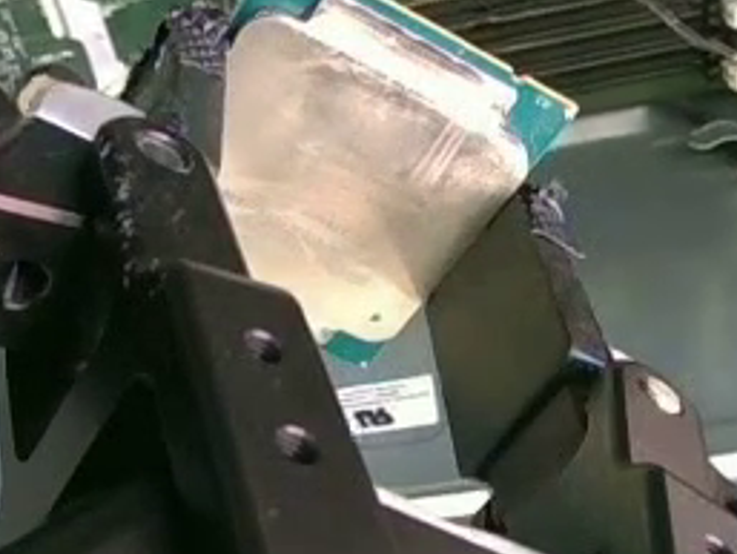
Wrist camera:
The spot at pixel (460,274) is at a depth of 0.154 m.
The range from the camera to the spot at pixel (735,73) is 0.328 m.
Of the spot at pixel (520,343) and the spot at pixel (44,196), the camera is closer to the spot at pixel (44,196).
Between the spot at pixel (336,104) and the spot at pixel (61,165), the one more in the foreground is the spot at pixel (61,165).
In camera coordinates, the spot at pixel (635,440) has a depth of 0.112 m.
The vector from the spot at pixel (44,196) to the spot at pixel (460,274) has a length of 0.065 m.
